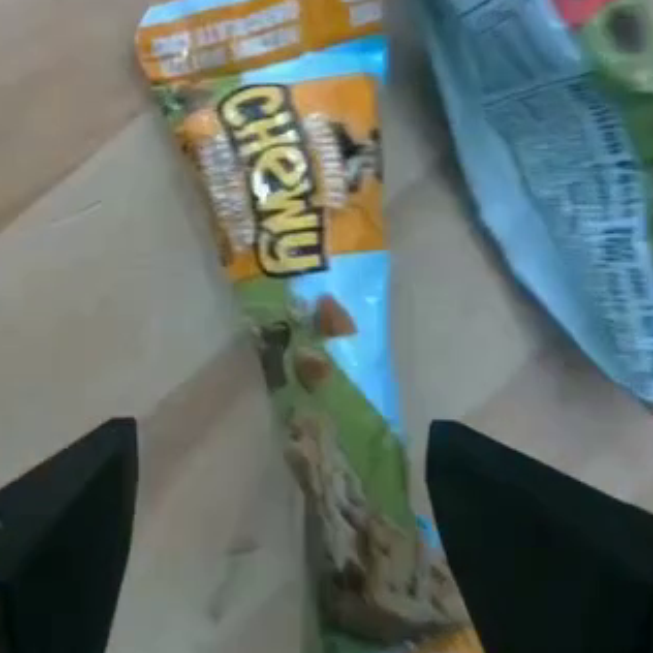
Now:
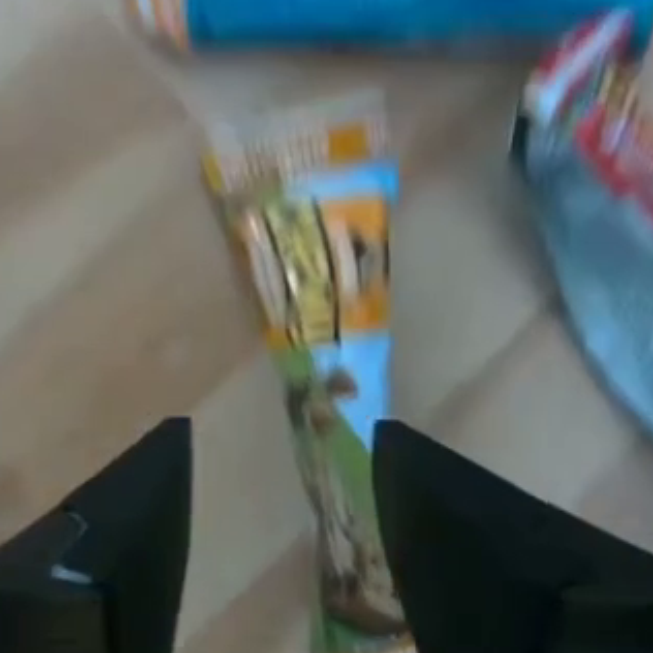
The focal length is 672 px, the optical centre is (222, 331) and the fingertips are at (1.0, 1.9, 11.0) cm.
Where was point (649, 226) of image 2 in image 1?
[559, 20]
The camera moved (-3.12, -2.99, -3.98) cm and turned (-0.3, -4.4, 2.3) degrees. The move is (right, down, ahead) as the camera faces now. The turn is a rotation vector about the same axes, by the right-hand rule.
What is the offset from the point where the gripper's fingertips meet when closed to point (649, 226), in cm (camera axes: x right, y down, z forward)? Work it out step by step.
Match in image 1: (559, 20)
Lens distortion: small
With the camera's turn undone = (559, 20) rotated by (0.3, 4.4, -2.3) degrees = (614, -13)
Disparity in y = -13 - 226 = -239 px
Pixels from centre = -13 - 331 = -344 px
Depth = (focal length * move down - pixels from centre * move ahead) / disparity = (672 * (-2.99) - (-344) * (-3.98)) / (-239) = (-2009.28 - 1369.12) / (-239) = -3378.4 / (-239) = 14.1 cm
Right of the camera = (x - centre x) * depth / focal length = (649 - 222) * 14.1 / 672 = 9.0 cm
Down from the camera = (y - centre y) * depth / focal length = (226 - 331) * 14.1 / 672 = -2.2 cm
Offset = (right, down, depth) - fingertips = (9.0, -2.2, 14.1) - (1.0, 1.9, 11.0) = (8.0, -4.1, 3.1) cm
Would closing now pinch that exact spot? no
